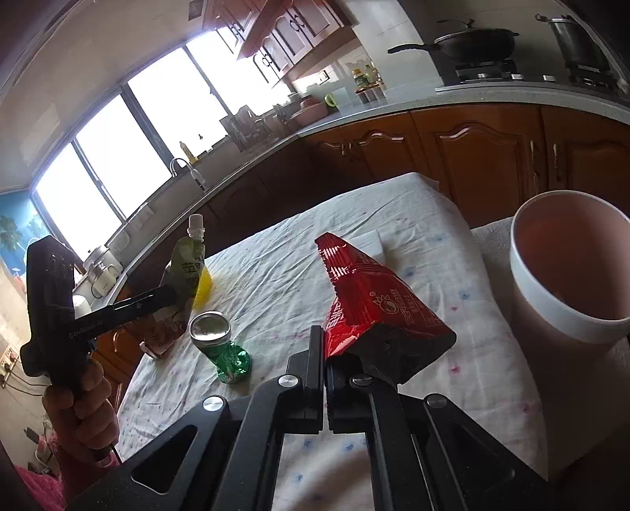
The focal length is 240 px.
what is the distance from camera to the spot at column 163, row 423 minus the distance to the spot at column 397, row 412
~19.3 cm
Which is the closer of the two, the spot at column 322, row 166 or the spot at column 320, row 136?
the spot at column 320, row 136
Camera-to-spot at column 163, row 118 range?
~143.0 cm
camera to the spot at column 186, row 254 distance pls
~17.6 cm
How far is the spot at column 163, row 118 located from the spot at column 322, row 166?
~148.3 cm
Measure the spot at column 163, row 423 to the spot at column 320, row 136, straight line.
~137.8 cm
